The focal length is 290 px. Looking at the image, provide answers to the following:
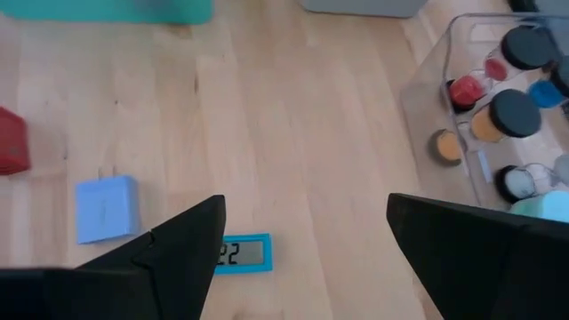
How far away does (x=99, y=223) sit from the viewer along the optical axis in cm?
25.3

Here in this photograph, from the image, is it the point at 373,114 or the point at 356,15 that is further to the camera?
the point at 356,15

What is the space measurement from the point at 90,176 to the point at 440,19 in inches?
19.46

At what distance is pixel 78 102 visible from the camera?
31.2cm

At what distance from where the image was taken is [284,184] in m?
0.314

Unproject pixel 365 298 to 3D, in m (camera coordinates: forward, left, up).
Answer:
(0.289, -0.083, -0.140)

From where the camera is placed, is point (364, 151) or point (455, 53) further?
point (455, 53)

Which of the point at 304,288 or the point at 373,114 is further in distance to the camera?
the point at 373,114

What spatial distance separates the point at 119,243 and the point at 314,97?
260mm

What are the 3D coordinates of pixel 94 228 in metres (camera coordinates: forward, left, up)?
(0.252, 0.166, -0.062)

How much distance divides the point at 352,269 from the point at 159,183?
217 millimetres

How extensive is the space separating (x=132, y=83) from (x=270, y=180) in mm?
192

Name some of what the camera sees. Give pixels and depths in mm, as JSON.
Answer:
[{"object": "small blue clock", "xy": [242, 253], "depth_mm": 276}]

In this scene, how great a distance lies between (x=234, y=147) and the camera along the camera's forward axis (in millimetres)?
319

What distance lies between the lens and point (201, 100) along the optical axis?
330 millimetres

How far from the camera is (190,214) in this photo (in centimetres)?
8.6

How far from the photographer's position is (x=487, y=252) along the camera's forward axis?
6.3 cm

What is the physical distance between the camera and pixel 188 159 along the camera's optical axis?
1.012 feet
